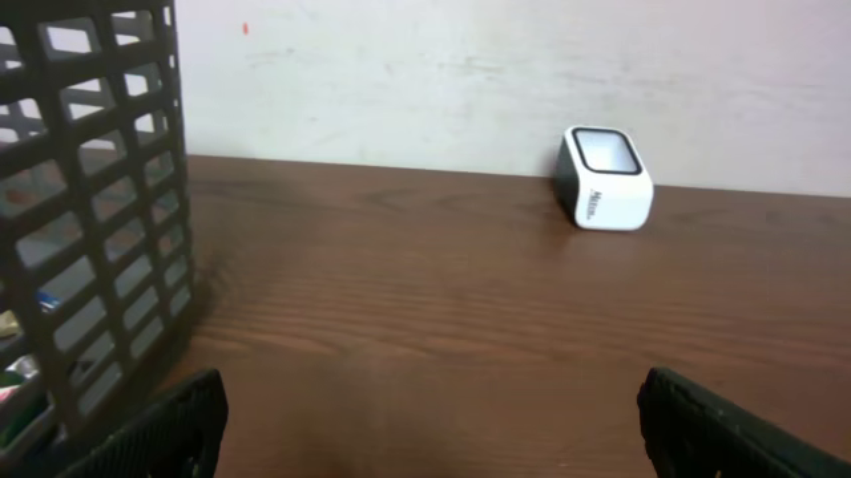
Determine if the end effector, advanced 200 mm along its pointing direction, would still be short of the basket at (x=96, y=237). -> No
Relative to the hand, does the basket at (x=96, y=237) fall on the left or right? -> Left
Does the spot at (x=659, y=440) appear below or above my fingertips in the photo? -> Below
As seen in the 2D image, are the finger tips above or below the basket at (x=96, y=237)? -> Below
